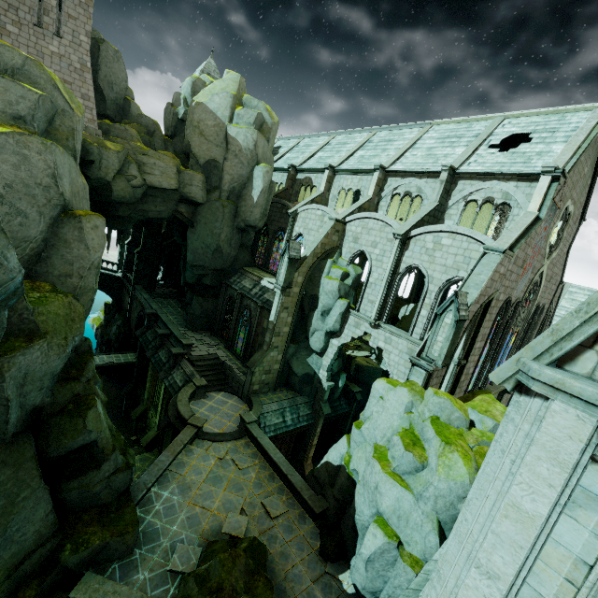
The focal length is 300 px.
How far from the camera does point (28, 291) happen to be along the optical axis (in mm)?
10938

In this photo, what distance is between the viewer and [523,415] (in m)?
3.68

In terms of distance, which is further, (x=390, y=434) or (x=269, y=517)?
(x=269, y=517)

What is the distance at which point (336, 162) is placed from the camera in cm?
2989

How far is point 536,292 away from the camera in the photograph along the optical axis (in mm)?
22844

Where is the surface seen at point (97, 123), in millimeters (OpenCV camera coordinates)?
(-14910, -12973, 22141)

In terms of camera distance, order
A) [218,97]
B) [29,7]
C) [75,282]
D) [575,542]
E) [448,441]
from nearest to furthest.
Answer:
[575,542] < [448,441] < [75,282] < [29,7] < [218,97]

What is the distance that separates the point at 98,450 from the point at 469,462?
14.3 metres

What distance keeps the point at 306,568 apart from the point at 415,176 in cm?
2532

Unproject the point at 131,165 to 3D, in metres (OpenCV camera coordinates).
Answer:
(-12.33, -9.79, 21.98)

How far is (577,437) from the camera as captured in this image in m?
3.18

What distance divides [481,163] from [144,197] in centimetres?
2514

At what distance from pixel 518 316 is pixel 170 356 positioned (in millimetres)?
28014

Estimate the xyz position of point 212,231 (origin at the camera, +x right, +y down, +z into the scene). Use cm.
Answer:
(-773, -606, 2673)

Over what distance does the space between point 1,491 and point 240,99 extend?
99.2ft

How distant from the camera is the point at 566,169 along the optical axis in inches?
667

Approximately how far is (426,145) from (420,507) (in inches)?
1023

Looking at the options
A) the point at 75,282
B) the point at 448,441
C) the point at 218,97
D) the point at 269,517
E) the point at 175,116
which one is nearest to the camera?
the point at 448,441

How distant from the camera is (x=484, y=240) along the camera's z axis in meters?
16.5

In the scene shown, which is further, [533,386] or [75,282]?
[75,282]

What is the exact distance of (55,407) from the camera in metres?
11.4

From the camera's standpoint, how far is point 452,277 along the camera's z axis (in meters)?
17.6

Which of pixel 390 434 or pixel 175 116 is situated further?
pixel 175 116
